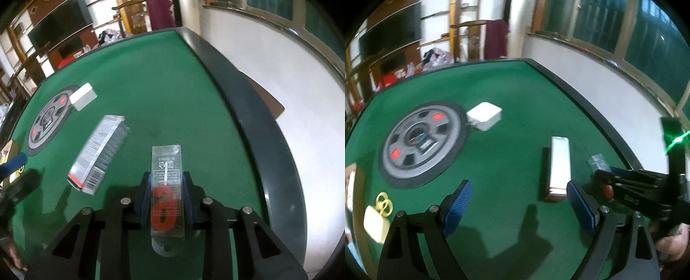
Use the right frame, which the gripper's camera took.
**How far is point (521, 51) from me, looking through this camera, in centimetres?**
150.6

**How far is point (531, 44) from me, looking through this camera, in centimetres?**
138.8

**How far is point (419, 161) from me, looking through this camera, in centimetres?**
18.2

